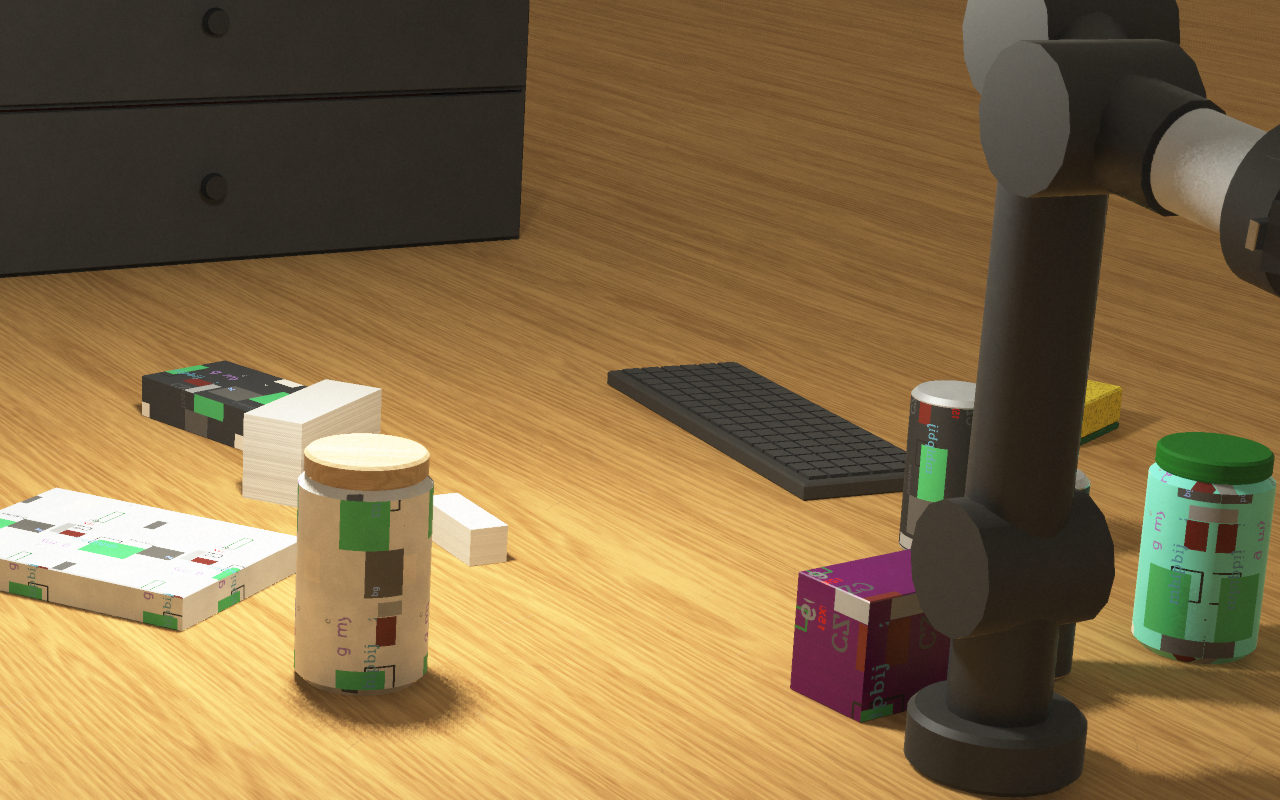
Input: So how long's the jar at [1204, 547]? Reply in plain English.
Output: It comes to about 0.15 m.
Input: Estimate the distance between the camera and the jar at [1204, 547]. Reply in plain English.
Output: Close to 1.71 m.
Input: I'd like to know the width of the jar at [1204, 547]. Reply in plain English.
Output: My estimate is 0.08 m.
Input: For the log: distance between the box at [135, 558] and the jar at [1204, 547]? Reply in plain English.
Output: Close to 0.70 m.
